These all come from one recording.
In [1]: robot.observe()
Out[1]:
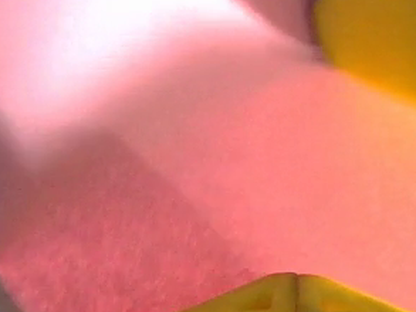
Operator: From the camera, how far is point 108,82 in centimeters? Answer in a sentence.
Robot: Point 108,82 sits about 10.5 cm away.
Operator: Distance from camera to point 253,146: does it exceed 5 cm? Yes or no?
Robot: Yes.
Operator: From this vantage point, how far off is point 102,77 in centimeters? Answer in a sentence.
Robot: It's about 10.5 cm away.
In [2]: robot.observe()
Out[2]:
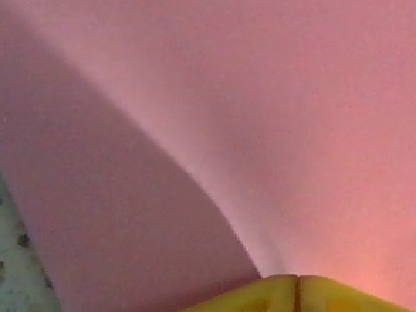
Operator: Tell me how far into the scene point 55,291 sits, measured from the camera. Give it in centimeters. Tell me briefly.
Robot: Looks like 8.2 cm.
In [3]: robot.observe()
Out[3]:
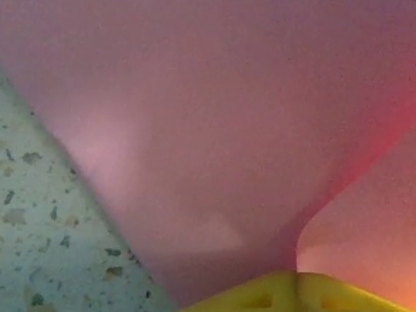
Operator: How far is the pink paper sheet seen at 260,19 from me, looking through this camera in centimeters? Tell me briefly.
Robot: About 10.1 cm from the camera.
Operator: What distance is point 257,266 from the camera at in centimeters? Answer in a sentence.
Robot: It's 9.8 cm away.
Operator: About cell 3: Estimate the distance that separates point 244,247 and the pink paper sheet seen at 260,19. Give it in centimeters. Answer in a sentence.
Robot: My estimate is 4.1 cm.
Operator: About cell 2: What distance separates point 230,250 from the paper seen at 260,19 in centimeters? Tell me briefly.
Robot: About 3.7 cm.
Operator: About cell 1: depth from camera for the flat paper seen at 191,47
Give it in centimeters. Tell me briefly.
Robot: Depth: 11.0 cm.
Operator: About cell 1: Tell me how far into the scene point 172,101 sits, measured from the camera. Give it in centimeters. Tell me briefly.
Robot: Somewhere near 10.9 cm.
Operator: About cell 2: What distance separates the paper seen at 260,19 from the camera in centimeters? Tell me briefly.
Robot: Maybe 8.5 cm.
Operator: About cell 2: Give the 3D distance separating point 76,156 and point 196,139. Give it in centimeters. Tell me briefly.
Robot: ~1.7 cm
